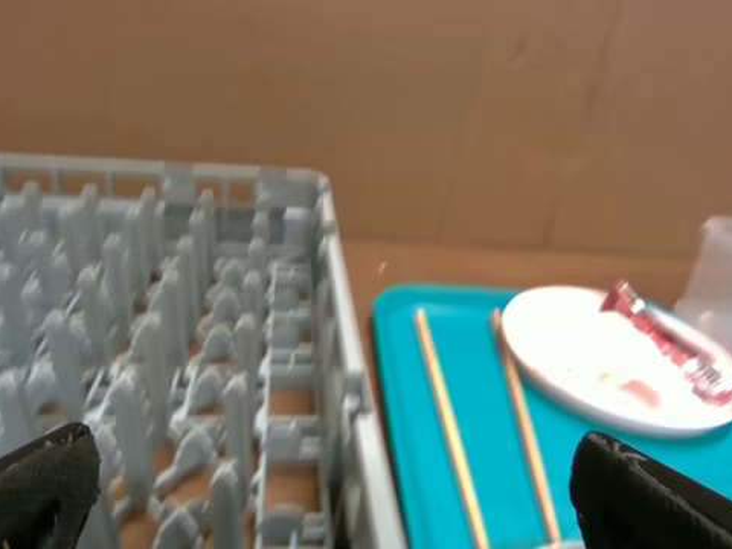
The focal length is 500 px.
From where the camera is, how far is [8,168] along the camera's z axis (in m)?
0.462

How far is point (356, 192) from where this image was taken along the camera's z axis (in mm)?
608

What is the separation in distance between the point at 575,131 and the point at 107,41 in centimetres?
53.5

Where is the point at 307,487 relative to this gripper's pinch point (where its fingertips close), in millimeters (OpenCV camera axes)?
(-28, 90, 191)

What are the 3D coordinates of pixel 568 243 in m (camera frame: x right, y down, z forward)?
(0.266, -0.041, 0.670)

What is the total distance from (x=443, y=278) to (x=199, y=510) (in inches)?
14.87

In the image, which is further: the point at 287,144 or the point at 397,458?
the point at 287,144

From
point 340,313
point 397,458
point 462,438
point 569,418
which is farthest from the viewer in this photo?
point 569,418

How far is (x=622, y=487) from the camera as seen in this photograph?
8.2 centimetres

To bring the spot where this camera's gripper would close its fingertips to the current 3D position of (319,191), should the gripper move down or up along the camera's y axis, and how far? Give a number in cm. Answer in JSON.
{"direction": "up", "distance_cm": 11.4}

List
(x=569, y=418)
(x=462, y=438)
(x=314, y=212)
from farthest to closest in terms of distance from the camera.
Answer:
(x=314, y=212) > (x=569, y=418) > (x=462, y=438)

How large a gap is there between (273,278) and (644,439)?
1.090 feet

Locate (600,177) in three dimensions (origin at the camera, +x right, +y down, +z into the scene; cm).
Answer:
(28.9, -12.0, 63.0)

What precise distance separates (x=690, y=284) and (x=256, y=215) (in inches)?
17.48

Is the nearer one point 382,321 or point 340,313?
point 340,313

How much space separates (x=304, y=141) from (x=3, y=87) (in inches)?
13.28

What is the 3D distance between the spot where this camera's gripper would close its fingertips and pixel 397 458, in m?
0.225

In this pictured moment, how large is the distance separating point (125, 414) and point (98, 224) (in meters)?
0.309

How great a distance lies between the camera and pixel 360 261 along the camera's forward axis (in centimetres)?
57.8

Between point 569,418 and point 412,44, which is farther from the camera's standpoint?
point 412,44

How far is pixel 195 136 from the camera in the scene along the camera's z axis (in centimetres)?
56.1

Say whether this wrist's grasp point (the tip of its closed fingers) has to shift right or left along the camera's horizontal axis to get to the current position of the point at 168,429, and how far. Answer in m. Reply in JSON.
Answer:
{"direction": "left", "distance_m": 0.116}

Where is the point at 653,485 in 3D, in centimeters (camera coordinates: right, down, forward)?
(4.2, 3.1, 7.5)

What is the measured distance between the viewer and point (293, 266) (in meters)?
0.503

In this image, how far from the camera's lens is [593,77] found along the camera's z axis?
1.866 feet

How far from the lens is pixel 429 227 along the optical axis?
0.639 metres

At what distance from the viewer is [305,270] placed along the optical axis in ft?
1.635
